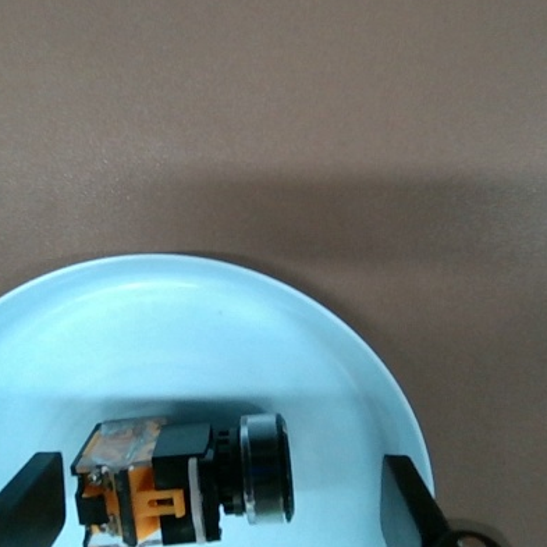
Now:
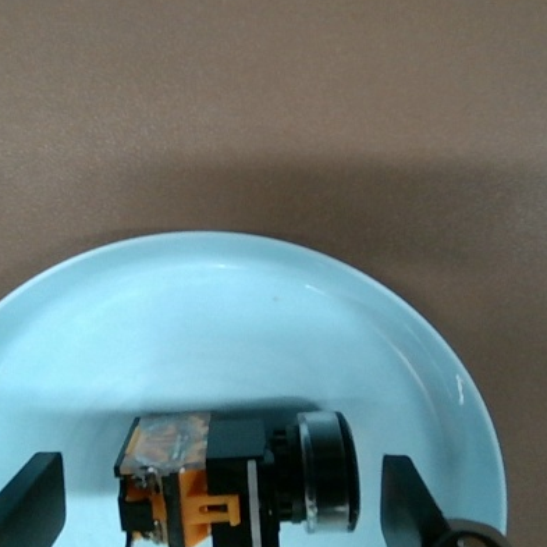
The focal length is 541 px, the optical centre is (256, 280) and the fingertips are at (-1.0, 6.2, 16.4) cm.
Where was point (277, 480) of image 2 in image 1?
[217, 475]
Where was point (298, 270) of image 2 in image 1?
[241, 287]
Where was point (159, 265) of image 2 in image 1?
[113, 284]
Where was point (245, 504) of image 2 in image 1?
[188, 497]
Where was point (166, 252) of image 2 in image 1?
[120, 273]
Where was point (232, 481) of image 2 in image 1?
[176, 476]
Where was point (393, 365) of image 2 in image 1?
[330, 369]
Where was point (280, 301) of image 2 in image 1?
[225, 314]
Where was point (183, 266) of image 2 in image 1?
[135, 285]
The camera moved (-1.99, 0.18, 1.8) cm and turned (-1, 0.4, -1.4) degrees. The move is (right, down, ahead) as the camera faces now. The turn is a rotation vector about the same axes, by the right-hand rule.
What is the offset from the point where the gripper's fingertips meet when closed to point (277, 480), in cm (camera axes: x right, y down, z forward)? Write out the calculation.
In image 1: (217, 475)
Lens distortion: small
Without the rotation = (217, 475) rotated by (1, -0.4, 1.4) degrees = (209, 463)
Disparity in x = 209 − 277 = -68 px
Pixels from centre = 209 − 256 = -47 px
Depth = (focal length × move right − pixels from centre × move ahead) / disparity = (541 × (-1.99) − (-47) × 1.8) / (-68) = (-1076.59 − (-84.6)) / (-68) = -991.99 / (-68) = 14.6 cm
Right of the camera = (x − centre x) × depth / focal length = (277 − 256) × 14.6 / 541 = 0.6 cm
Down from the camera = (y − centre y) × depth / focal length = (480 − 280) × 14.6 / 541 = 5.4 cm
From the fingertips = (right, down, depth) − fingertips = (0.6, 5.4, 14.6) − (-1.0, 6.2, 16.4) = (1.6, -0.8, -1.8) cm
Would the fingertips close on that exact spot? yes
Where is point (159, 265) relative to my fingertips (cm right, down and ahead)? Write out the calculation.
In image 1: (113, 284)
Lens distortion: small
Without the rotation = (113, 284) rotated by (1, -0.4, 1.4) degrees = (109, 271)
Disparity in x = 109 − 159 = -50 px
Pixels from centre = 109 − 256 = -147 px
Depth = (focal length × move right − pixels from centre × move ahead) / disparity = (541 × (-1.99) − (-147) × 1.8) / (-50) = (-1076.59 − (-264.6)) / (-50) = -811.99 / (-50) = 16.2 cm
Right of the camera = (x − centre x) × depth / focal length = (159 − 256) × 16.2 / 541 = -2.9 cm
Down from the camera = (y − centre y) × depth / focal length = (265 − 280) × 16.2 / 541 = -0.4 cm
From the fingertips = (right, down, depth) − fingertips = (-2.9, -0.4, 16.2) − (-1.0, 6.2, 16.4) = (-1.9, -6.6, -0.2) cm
Would the fingertips close on that exact spot? no
